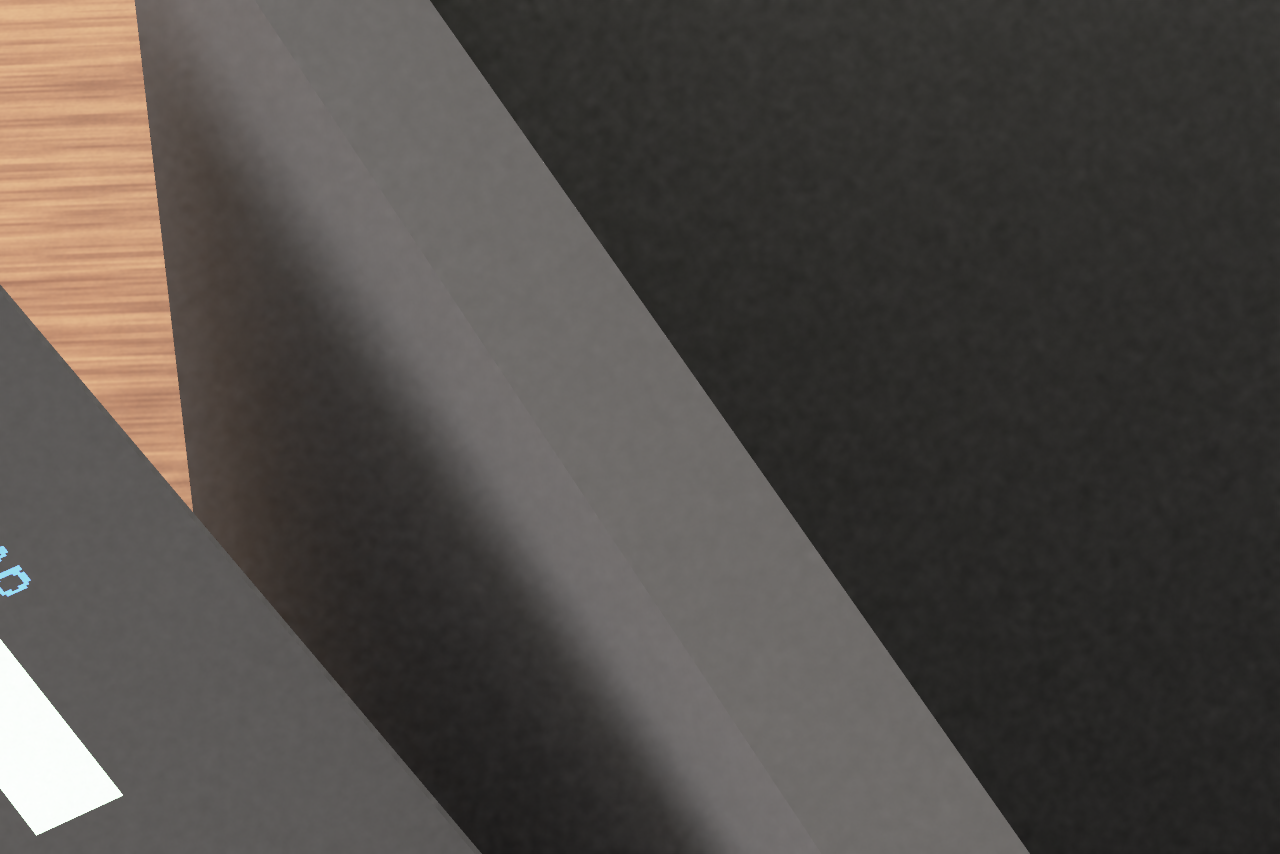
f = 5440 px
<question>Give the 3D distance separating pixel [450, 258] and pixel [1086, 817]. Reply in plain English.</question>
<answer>Around 21.0 centimeters.</answer>
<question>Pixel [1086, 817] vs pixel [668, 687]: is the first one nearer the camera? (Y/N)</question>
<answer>N</answer>
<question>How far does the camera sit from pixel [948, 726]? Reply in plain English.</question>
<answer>It's roughly 62.2 centimeters from the lens.</answer>
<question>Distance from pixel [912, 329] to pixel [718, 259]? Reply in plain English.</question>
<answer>~2.9 centimeters</answer>
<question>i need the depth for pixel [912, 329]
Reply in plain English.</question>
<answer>That's 57.8 centimeters.</answer>
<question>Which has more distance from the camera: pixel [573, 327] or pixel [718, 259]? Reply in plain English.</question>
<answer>Pixel [718, 259] is the more distant one.</answer>
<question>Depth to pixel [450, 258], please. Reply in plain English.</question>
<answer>45.4 centimeters from the camera.</answer>
